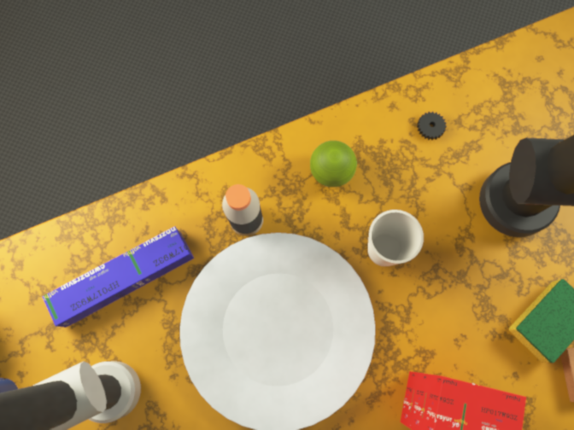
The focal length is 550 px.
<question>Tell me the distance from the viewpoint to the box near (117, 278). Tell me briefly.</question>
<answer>The camera is 739 millimeters from the box near (117, 278).</answer>
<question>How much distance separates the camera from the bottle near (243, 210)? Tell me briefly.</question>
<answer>686 millimeters or so.</answer>
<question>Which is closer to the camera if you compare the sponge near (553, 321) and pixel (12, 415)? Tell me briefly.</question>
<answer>Pixel (12, 415) is the nearer one.</answer>
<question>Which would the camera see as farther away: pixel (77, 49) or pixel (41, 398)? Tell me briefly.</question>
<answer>Pixel (77, 49).</answer>
